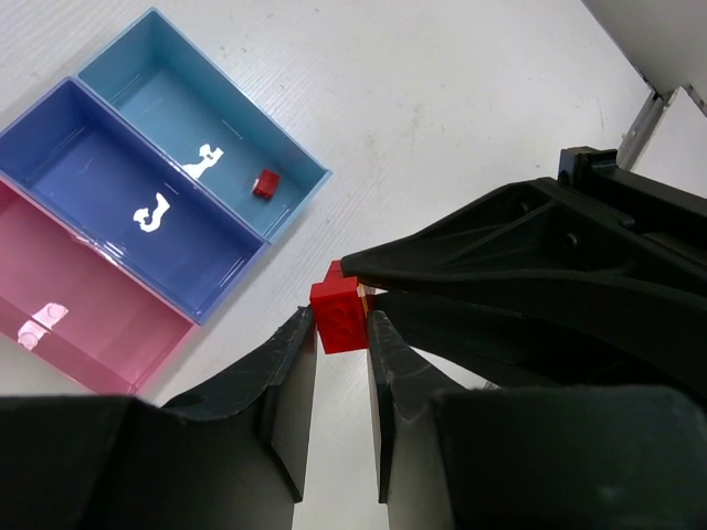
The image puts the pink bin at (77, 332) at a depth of 12.8 inches.
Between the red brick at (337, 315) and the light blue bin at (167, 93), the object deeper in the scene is the light blue bin.
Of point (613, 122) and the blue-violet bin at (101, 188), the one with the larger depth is point (613, 122).
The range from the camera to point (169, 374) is 13.8 inches.
